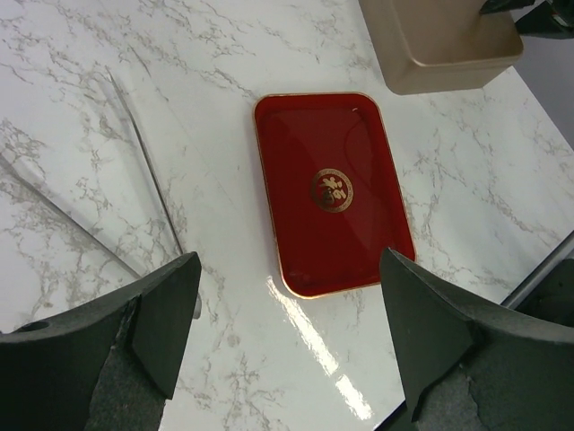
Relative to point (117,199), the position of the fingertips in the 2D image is lower.
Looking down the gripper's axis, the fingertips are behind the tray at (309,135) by 27.6 cm.
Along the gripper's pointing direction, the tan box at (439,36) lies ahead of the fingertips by 37.4 cm.
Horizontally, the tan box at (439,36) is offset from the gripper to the right.
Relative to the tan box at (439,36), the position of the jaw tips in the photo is lower.
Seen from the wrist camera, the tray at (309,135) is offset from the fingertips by 2.4 cm right.
